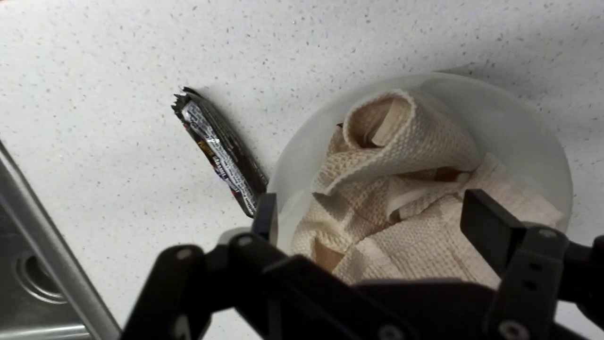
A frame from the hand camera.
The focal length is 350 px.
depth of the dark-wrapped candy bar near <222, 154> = 29.4 centimeters
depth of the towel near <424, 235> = 26.5 centimeters
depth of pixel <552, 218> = 20.9 centimeters
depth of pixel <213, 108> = 28.5 centimeters
